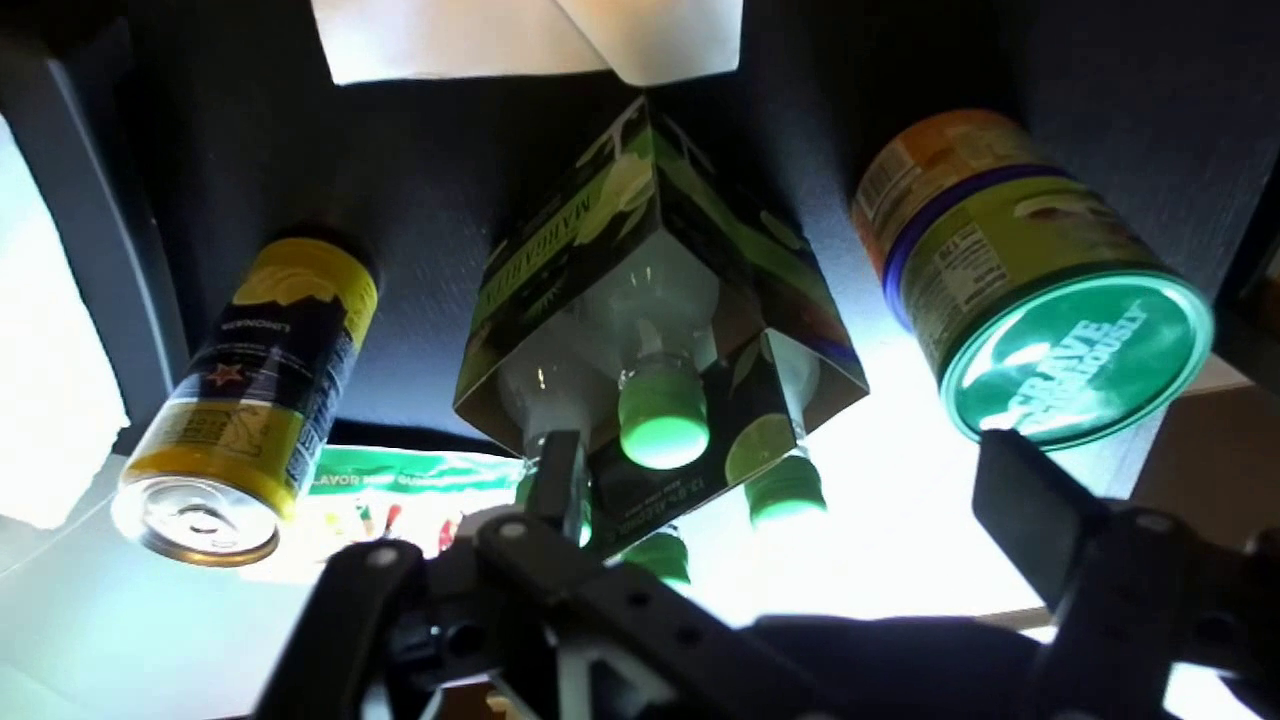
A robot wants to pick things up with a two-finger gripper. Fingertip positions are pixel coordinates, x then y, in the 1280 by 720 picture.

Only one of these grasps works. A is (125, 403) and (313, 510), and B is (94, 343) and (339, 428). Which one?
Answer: A

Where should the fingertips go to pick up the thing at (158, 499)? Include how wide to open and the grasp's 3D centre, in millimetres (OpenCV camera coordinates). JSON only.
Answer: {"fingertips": [[116, 415], [340, 487]], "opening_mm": 79, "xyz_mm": [-153, 33, 275]}

